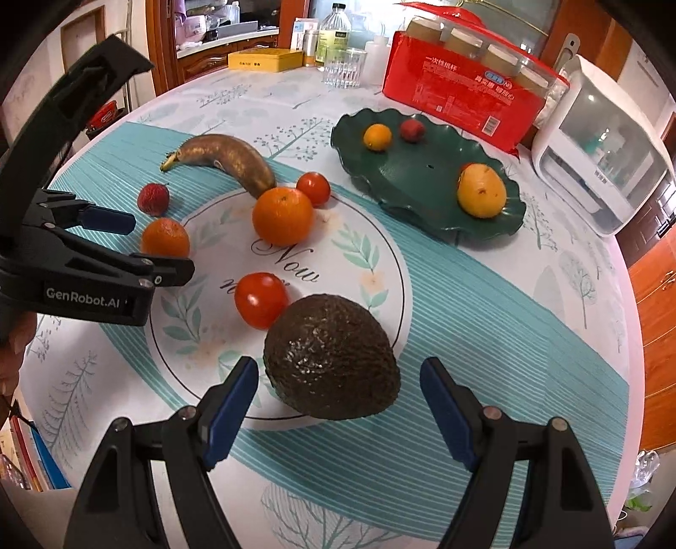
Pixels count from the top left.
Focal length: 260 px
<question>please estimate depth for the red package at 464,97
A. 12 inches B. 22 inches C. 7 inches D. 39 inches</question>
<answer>A</answer>
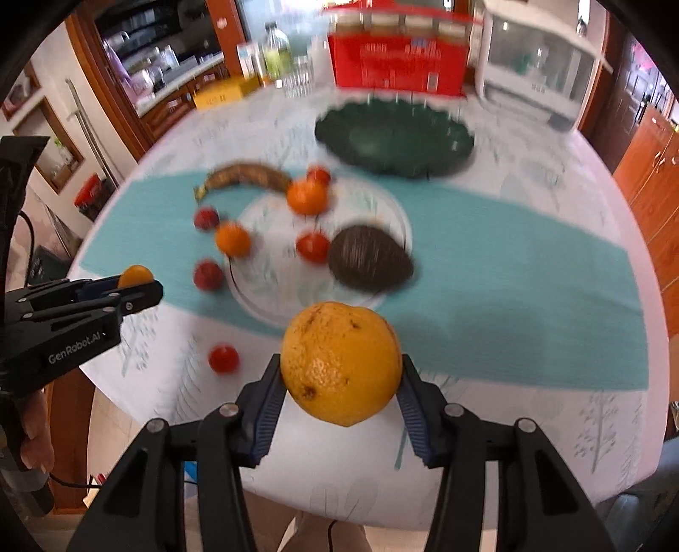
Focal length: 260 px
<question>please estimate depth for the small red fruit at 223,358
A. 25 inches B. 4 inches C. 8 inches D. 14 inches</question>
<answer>C</answer>
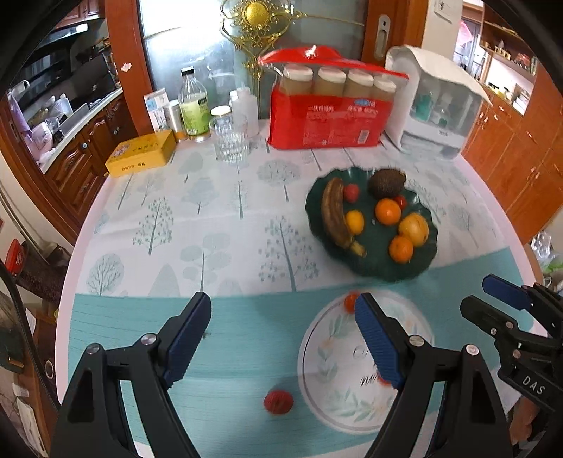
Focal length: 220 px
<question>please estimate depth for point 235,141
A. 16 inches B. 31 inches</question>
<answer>A</answer>
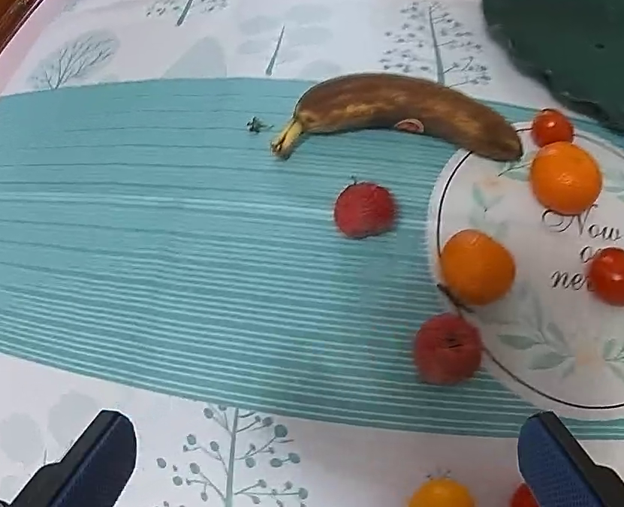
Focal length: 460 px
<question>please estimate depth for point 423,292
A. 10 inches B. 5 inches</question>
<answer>A</answer>
